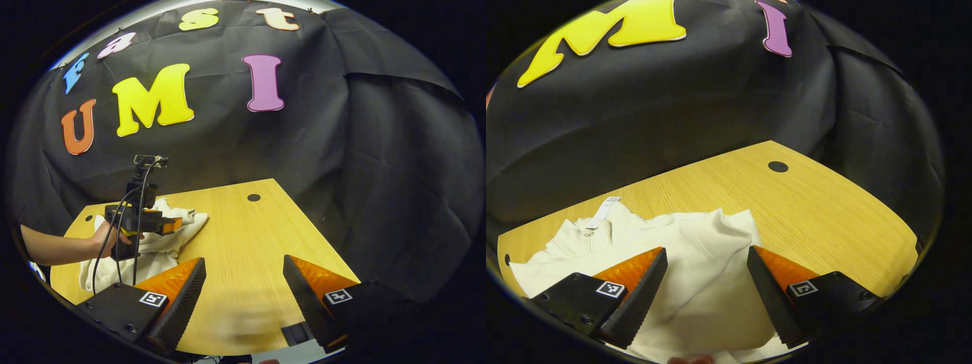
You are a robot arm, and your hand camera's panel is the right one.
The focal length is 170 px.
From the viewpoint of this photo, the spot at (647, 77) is 0.196 metres away.
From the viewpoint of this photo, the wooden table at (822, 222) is 0.258 metres away.
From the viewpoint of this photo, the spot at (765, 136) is 0.467 metres away.
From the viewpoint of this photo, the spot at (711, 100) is 0.306 metres away.
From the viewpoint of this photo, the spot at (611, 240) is 0.184 metres away.
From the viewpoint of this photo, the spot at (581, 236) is 0.167 metres away.
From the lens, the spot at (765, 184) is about 0.331 metres away.
